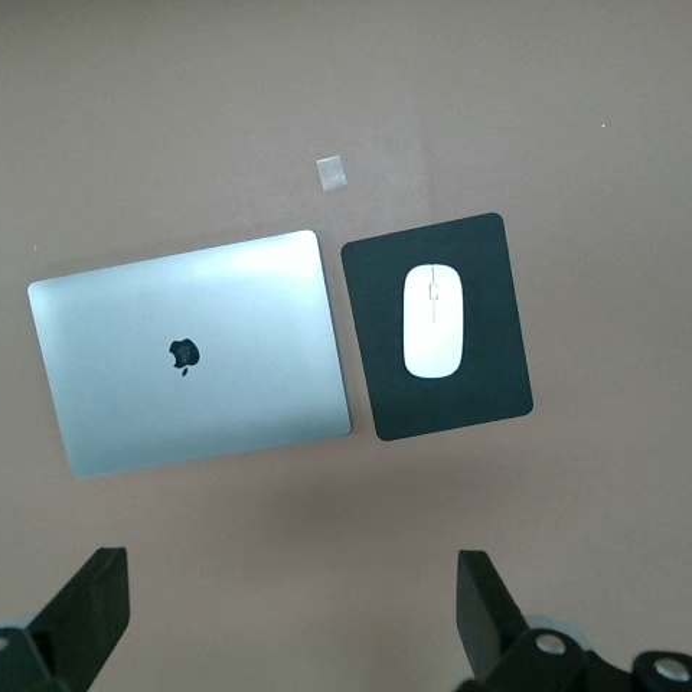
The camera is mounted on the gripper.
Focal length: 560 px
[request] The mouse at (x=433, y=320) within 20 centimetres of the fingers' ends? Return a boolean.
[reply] false
